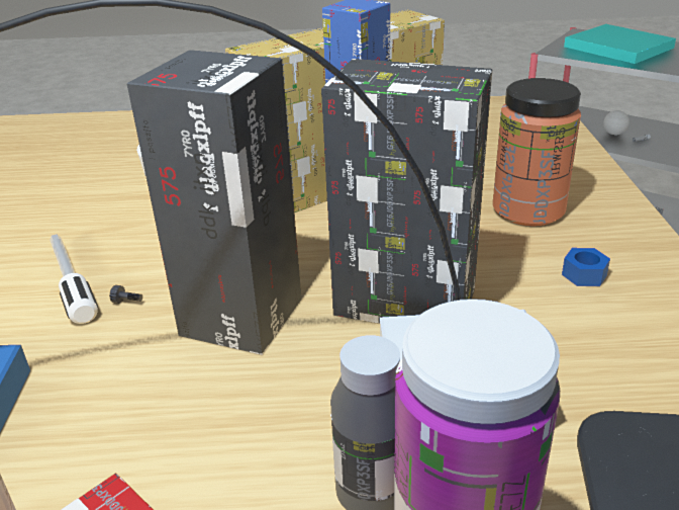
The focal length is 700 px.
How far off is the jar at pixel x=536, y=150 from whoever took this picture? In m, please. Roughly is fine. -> The jar at pixel x=536, y=150 sits about 0.60 m away.
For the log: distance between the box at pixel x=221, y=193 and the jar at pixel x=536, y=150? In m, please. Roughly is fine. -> Best guess: 0.29 m.
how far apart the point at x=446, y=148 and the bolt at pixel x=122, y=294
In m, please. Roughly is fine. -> Somewhere around 0.28 m.
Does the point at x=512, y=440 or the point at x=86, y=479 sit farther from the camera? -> That's the point at x=86, y=479.
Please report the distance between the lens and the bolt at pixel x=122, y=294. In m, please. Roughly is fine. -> Its depth is about 0.56 m.
